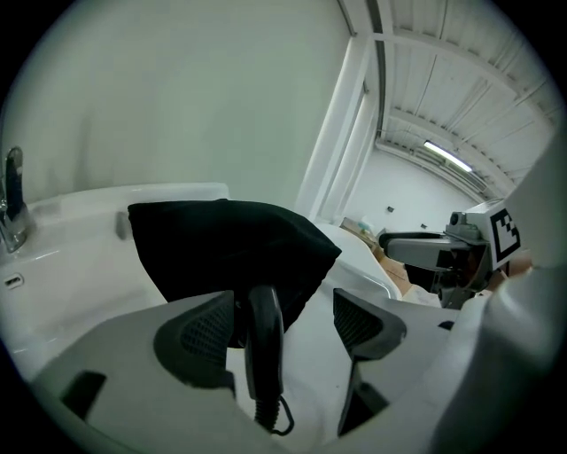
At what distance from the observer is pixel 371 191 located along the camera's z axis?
3225 mm

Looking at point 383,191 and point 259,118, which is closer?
point 259,118

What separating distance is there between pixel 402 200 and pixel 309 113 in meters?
3.763

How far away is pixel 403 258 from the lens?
0.414 ft

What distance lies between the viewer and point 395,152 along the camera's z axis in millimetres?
2681

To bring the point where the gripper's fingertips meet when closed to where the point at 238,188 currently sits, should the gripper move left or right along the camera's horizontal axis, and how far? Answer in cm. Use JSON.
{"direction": "left", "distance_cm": 21.5}

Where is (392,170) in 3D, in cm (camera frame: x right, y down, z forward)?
(294.3, -149.6, 285.4)

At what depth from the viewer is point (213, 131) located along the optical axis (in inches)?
14.84

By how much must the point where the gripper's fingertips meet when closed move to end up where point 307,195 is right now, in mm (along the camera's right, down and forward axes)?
(196, -309, 973)

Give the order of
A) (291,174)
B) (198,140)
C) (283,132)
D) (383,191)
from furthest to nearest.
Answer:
(383,191) > (291,174) > (283,132) > (198,140)

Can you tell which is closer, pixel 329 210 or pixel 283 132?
pixel 283 132

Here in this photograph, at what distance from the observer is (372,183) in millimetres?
3166

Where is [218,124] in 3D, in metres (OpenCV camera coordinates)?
(-0.226, -0.356, 0.375)

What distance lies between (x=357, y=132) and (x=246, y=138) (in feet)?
6.141

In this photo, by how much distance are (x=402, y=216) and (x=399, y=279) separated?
8.847 feet

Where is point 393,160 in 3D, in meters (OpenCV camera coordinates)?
(2.970, -1.784, 2.779)

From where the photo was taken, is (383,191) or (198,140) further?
(383,191)

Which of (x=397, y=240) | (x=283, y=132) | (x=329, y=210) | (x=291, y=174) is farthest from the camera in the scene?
(x=329, y=210)

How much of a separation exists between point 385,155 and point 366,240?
3.119 metres

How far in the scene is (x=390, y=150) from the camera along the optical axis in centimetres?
271.5

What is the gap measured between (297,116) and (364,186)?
3412 millimetres

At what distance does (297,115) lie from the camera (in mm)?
652

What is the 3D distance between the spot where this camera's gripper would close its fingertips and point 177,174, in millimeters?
477

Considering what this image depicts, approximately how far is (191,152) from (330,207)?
6.134ft

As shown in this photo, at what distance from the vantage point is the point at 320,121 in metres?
0.862

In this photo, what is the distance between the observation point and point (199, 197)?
311 millimetres
